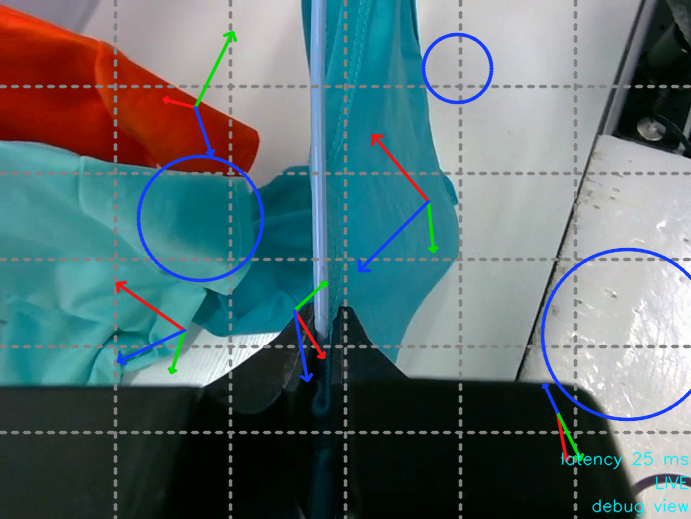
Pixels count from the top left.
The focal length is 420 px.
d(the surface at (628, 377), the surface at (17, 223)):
56.5 cm
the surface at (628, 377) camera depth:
43.0 cm
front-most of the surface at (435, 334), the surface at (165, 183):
the surface at (165, 183)
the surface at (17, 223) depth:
30.1 cm
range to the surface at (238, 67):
55.6 cm
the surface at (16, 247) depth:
37.7 cm
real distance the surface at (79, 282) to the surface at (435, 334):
37.6 cm
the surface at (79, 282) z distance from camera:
42.5 cm
